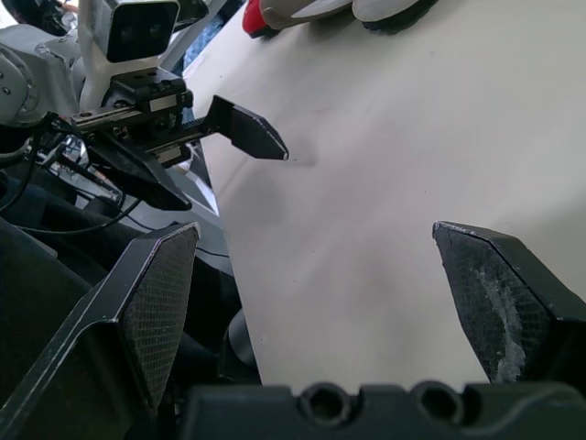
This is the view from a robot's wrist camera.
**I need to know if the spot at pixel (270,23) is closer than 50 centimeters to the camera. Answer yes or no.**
Yes.

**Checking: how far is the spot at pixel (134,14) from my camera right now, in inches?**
Roughly 7.7 inches.

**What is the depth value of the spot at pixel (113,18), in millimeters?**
Looks like 190 millimeters.

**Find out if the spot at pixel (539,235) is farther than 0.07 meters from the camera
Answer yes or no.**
Yes.

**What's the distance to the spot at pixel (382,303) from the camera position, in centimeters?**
Looks like 15.0 centimeters.

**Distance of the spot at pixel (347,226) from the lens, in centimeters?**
About 18.6 centimeters from the camera.

